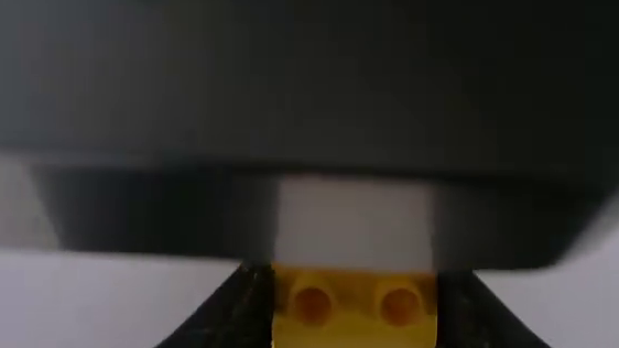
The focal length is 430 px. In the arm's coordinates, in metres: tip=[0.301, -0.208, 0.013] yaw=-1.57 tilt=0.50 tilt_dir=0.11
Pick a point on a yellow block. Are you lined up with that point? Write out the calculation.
Yellow block: at (361, 321)
Spot straight below the gripper: (349, 271)
Gap right in the image ≈ 0.003 m
Gap up in the image ≈ -0.004 m
Image right, in the arm's axes = (cos(yaw), sin(yaw)) = (cos(-1.57), sin(-1.57)) = (0.001, -1.000)
Image up, in the arm's axes = (-sin(yaw), cos(yaw)) = (1.000, 0.001)
Move = gap right × image right + gap up × image up = 0.003 × (0.001, -1.000) + (-0.004) × (1.000, 0.001) = (-0.004, -0.003) m
Goal = tip + move = (0.301, -0.208) + (-0.004, -0.003) = (0.297, -0.211) m
Distance to move = √((-0.004)² + (-0.003)²) = 0.005 m
Lined up (within 0.02 m)? 0.005 < 0.02, so yes
